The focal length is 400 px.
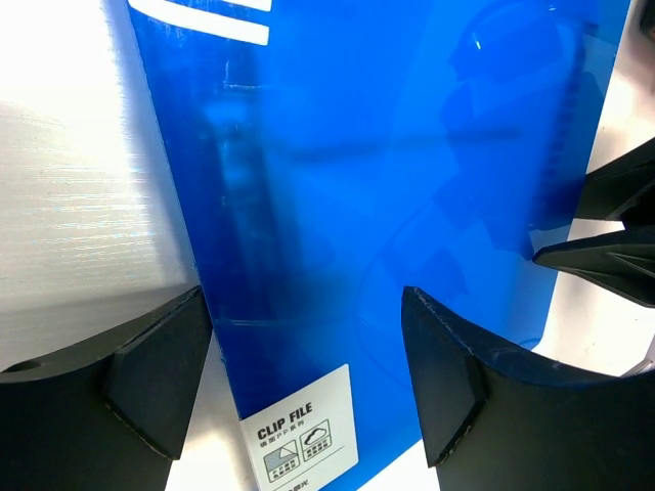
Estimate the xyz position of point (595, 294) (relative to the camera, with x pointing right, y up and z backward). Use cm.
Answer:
(29.5, -4.8, -42.6)

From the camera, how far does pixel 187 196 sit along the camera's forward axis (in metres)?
0.125

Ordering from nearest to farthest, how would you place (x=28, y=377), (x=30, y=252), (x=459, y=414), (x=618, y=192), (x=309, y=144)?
(x=28, y=377) < (x=459, y=414) < (x=30, y=252) < (x=309, y=144) < (x=618, y=192)

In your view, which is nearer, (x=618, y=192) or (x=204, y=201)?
(x=204, y=201)

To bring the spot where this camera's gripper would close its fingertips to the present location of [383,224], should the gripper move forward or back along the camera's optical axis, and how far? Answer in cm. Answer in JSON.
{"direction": "forward", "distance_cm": 2.8}

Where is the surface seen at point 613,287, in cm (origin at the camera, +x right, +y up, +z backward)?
(18.3, -2.4, -24.8)

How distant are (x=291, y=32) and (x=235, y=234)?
2.65 inches

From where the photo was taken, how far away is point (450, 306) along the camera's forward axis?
0.229 metres

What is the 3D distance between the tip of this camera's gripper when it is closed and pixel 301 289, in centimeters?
1.3

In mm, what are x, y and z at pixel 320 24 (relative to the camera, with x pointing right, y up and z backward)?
(0, 74, -131)

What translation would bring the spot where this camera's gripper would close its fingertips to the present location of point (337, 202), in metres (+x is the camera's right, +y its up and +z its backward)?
(0.012, 0.035, -0.010)

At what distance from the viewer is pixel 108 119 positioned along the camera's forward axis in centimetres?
11.2

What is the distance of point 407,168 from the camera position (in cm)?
17.6

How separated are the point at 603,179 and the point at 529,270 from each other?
0.233 feet

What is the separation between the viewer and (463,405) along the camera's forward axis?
8.3 cm

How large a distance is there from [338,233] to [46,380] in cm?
11.8

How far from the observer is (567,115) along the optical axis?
0.232 meters

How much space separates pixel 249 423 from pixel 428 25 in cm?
17.6

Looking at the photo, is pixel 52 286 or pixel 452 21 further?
pixel 452 21

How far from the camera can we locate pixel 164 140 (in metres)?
0.117

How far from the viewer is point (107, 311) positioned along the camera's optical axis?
0.128m

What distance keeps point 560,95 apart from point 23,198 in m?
0.255

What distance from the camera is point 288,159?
14.0 centimetres

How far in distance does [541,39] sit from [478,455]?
8.16 inches

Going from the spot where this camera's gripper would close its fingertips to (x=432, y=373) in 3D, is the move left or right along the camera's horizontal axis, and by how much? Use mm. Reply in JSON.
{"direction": "right", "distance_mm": 35}

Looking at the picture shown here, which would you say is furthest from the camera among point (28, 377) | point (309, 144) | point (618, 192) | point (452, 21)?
point (618, 192)

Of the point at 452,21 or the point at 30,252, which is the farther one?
the point at 452,21
